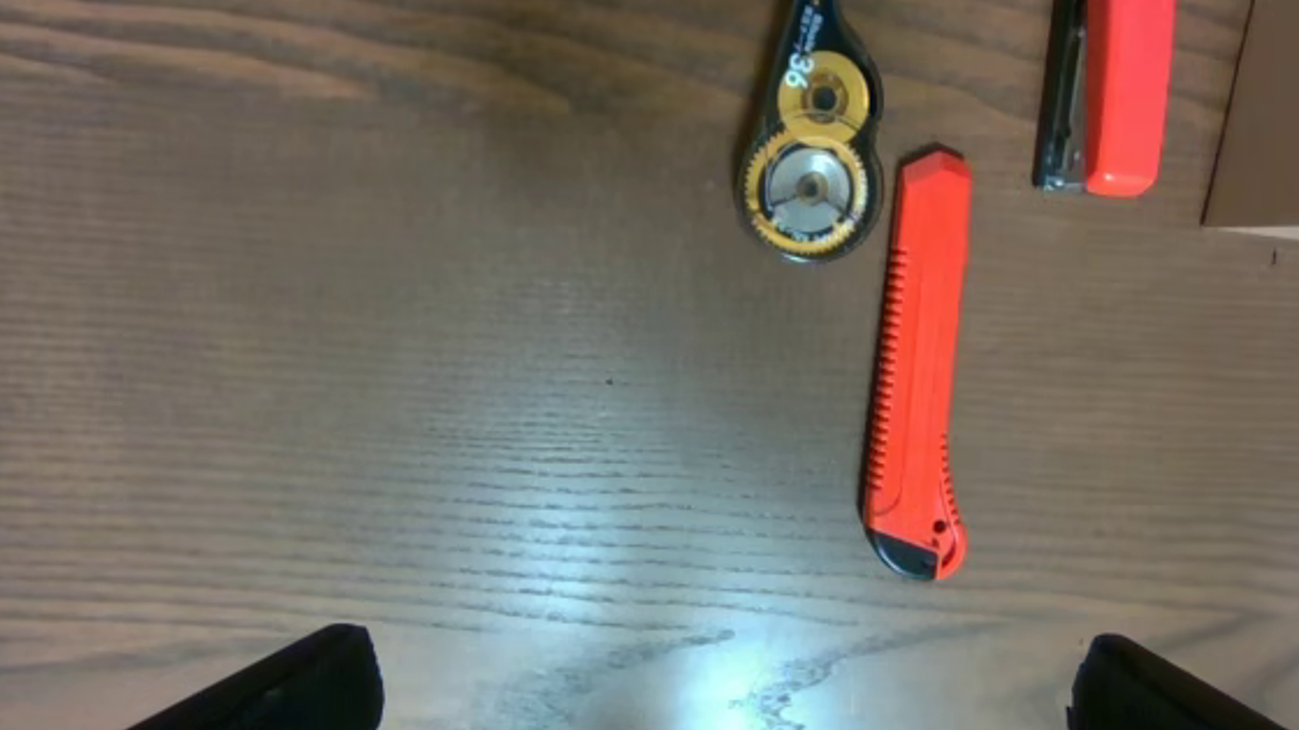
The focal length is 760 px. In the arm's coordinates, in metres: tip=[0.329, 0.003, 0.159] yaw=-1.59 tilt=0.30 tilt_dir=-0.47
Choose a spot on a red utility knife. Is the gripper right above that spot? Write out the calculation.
Red utility knife: at (910, 511)
Going straight down, the gripper lands at: (653, 409)
Offset right in the image ~ 0.089 m
Offset up in the image ~ -0.034 m
Image right, in the arm's axes = (cos(yaw), sin(yaw)) = (cos(-1.59), sin(-1.59)) = (-0.019, -1.000)
Image up, in the arm's axes = (-sin(yaw), cos(yaw)) = (1.000, -0.019)
Move = offset right * image right + offset up * image up = 0.089 * (-0.019, -1.000) + (-0.034) * (1.000, -0.019) = (-0.036, -0.088) m
Goal = tip + move = (0.329, 0.003) + (-0.036, -0.088) = (0.293, -0.085) m
Length of the move = sqrt((-0.036)**2 + (-0.088)**2) = 0.095 m
Lined up (within 0.02 m)? 0.095 >= 0.02, so no
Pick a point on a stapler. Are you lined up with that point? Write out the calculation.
Stapler: at (1105, 89)
Going straight down, the gripper lands at: (653, 409)
Offset right in the image ~ 0.129 m
Offset up in the image ~ 0.102 m
Image right, in the arm's axes = (cos(yaw), sin(yaw)) = (cos(-1.59), sin(-1.59)) = (-0.019, -1.000)
Image up, in the arm's axes = (-sin(yaw), cos(yaw)) = (1.000, -0.019)
Move = offset right * image right + offset up * image up = 0.129 * (-0.019, -1.000) + 0.102 * (1.000, -0.019) = (0.100, -0.131) m
Goal = tip + move = (0.329, 0.003) + (0.100, -0.131) = (0.429, -0.128) m
Length of the move = sqrt(0.100**2 + (-0.131)**2) = 0.165 m
Lined up (within 0.02 m)? 0.165 >= 0.02, so no
